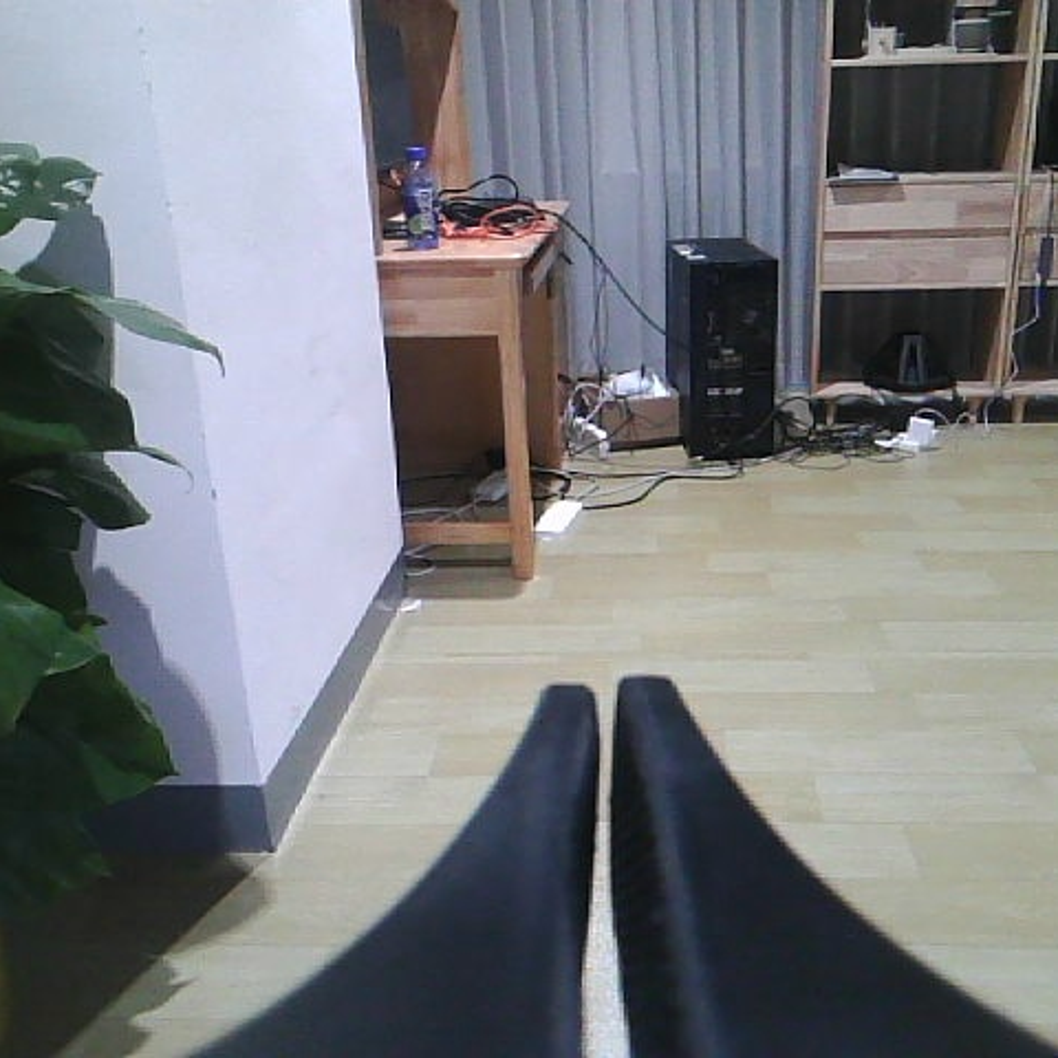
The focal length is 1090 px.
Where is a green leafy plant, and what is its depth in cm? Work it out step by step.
Pixel: (14, 508)
Edges: (72, 159), (72, 887)
Size in pixels = 887 - 159 = 728 px
Real size ≈ 72.7 cm
Depth = focal length * real size / size in pixels = 1090 * 72.7 / 728 = 108.9 cm
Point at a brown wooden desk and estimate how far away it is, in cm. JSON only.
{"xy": [466, 289], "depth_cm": 231.5}
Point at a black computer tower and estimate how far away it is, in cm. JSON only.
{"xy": [724, 344], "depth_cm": 318.3}
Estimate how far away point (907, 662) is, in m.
1.903
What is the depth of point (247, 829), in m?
1.396
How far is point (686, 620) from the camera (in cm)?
208.3
